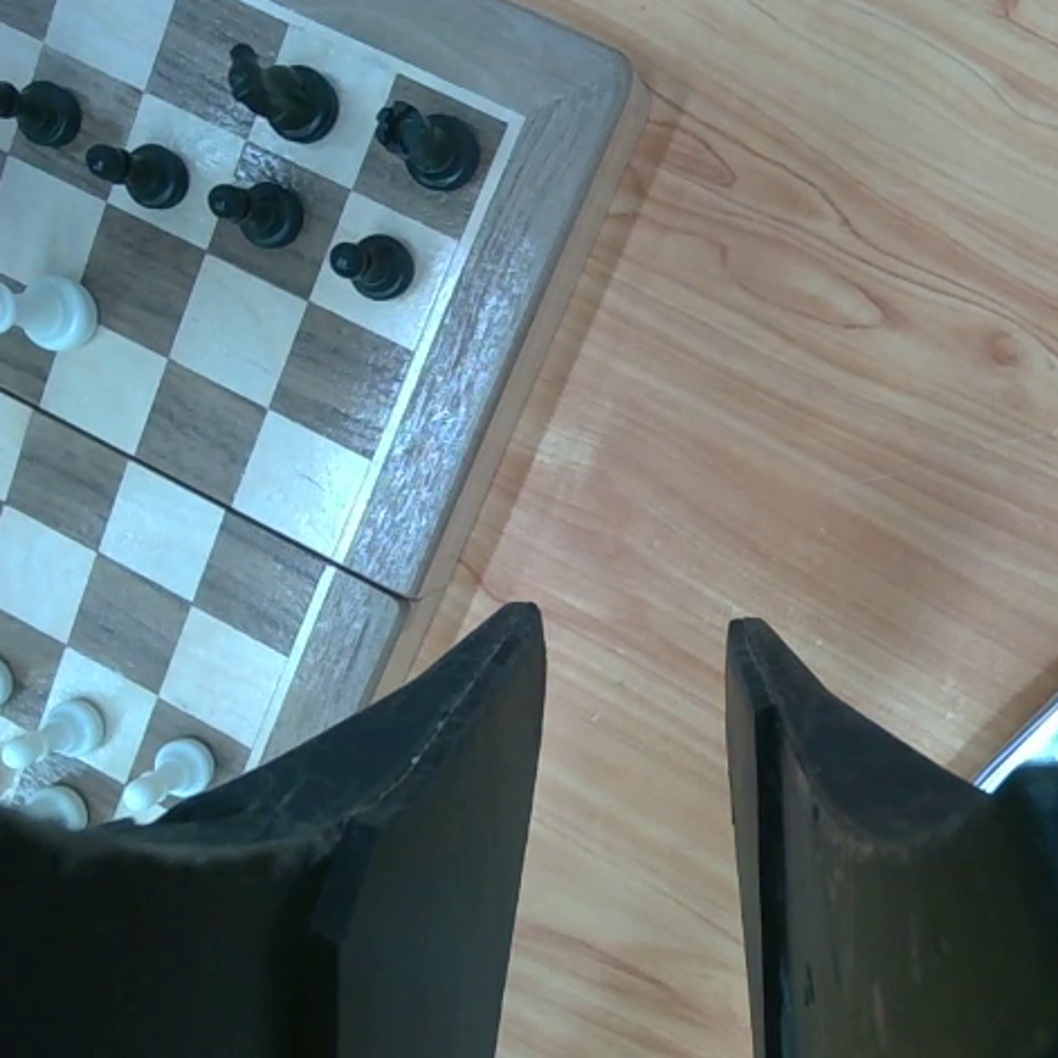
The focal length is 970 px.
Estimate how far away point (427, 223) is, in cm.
23.4
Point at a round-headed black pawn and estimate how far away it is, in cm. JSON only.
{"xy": [371, 261], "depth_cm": 23.0}
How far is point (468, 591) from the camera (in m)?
0.271
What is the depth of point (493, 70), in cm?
22.8
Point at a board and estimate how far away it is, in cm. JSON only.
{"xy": [297, 407], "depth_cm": 24.6}
